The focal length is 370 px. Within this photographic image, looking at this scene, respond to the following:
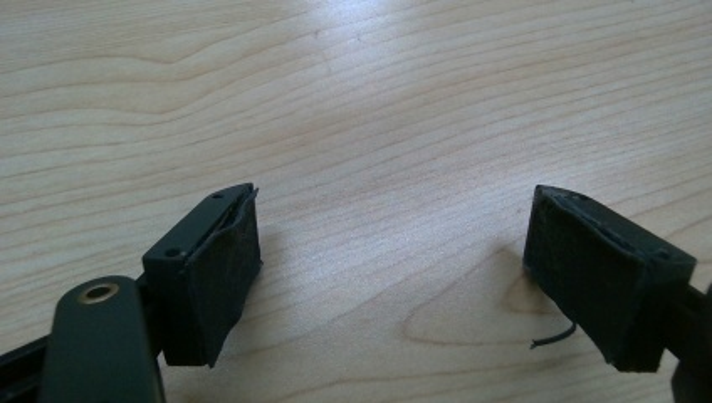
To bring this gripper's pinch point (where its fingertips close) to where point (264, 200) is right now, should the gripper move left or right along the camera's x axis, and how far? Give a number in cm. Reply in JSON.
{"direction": "left", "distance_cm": 3.8}

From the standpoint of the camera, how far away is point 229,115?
128mm

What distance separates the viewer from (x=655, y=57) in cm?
14.0

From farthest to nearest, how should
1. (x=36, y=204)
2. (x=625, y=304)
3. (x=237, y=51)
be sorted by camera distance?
(x=237, y=51) → (x=36, y=204) → (x=625, y=304)

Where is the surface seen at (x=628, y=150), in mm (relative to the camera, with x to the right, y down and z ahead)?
(91, -17, 121)

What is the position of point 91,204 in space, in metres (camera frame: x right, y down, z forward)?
(-0.083, 0.001, 0.113)

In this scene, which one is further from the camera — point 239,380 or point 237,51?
point 237,51

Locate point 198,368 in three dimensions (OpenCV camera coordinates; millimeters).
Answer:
(-39, 42, 90)

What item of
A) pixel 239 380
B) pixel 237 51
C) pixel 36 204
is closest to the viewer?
pixel 239 380

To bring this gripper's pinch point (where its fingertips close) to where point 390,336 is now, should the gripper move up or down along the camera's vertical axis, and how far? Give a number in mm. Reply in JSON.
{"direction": "down", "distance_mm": 33}

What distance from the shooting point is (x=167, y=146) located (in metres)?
0.122

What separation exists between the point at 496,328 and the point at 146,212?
10.7 centimetres

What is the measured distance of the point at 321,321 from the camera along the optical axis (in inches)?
3.83

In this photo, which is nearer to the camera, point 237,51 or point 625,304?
point 625,304

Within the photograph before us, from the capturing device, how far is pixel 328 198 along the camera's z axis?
11.4 cm

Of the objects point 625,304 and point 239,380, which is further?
point 239,380

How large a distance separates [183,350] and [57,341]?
0.020 m

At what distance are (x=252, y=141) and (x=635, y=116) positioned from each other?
0.440 feet

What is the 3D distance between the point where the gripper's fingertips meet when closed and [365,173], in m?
0.014

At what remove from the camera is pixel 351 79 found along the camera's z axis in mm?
135

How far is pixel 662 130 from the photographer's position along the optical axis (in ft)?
0.410

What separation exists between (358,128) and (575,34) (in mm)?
100

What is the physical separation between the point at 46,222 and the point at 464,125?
0.449 feet

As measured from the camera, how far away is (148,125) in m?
0.126

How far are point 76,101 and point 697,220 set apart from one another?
0.691 feet

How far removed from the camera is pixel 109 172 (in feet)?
0.386

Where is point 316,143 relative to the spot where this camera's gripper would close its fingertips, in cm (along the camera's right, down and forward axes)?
(-2.3, -2.2, 1.1)
